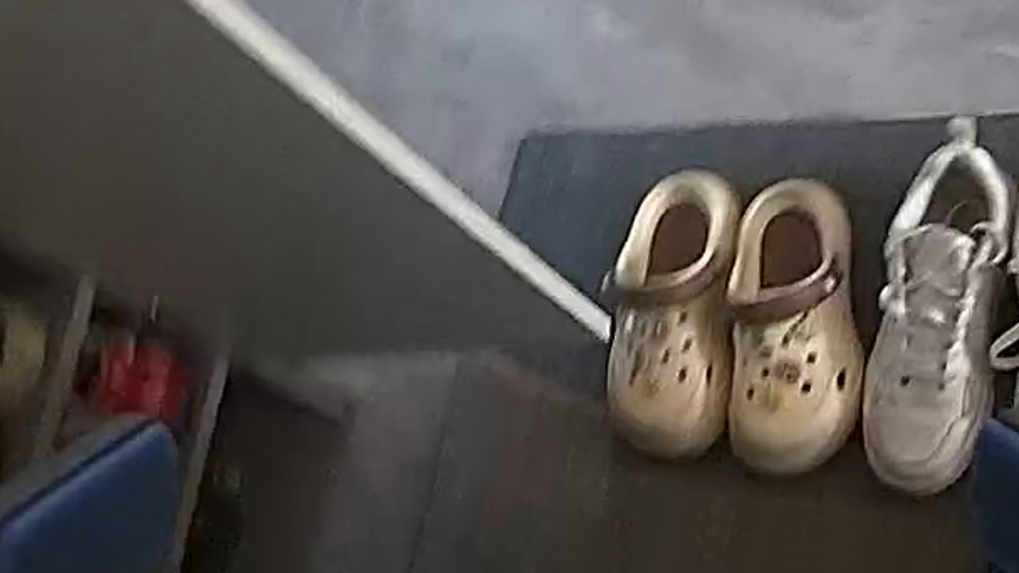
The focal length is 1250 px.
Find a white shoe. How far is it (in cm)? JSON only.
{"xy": [924, 387], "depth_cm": 93.4}
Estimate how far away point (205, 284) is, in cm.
94.3
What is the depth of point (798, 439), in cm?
98.7
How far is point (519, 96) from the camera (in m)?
1.400
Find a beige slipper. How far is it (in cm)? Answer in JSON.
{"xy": [793, 257], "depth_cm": 108.9}
